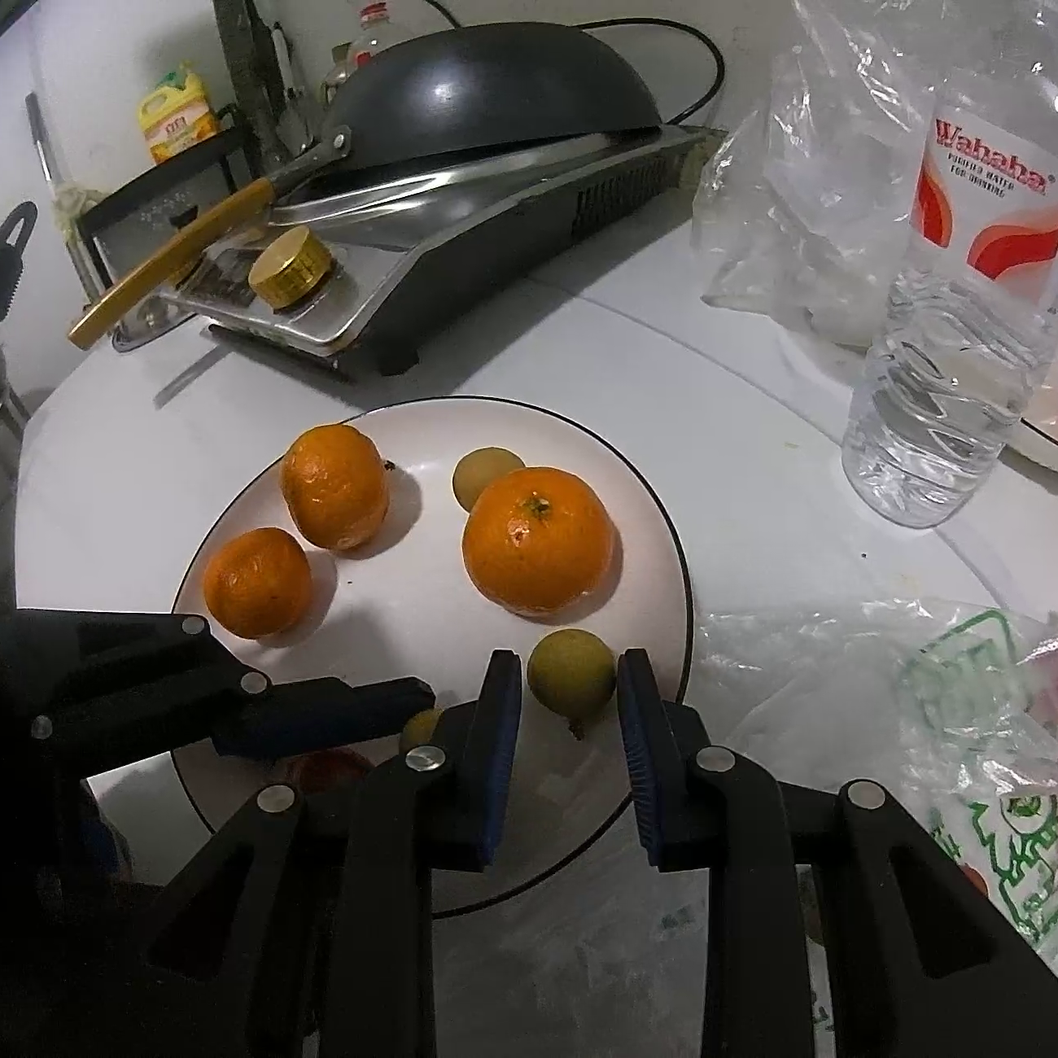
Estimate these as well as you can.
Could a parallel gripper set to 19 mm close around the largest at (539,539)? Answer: nope
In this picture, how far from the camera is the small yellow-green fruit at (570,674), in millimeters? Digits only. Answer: 122
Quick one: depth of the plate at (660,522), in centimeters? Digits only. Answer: 14.4
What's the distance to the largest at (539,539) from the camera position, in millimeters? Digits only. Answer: 131
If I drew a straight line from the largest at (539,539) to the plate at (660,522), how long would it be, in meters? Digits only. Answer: 0.037
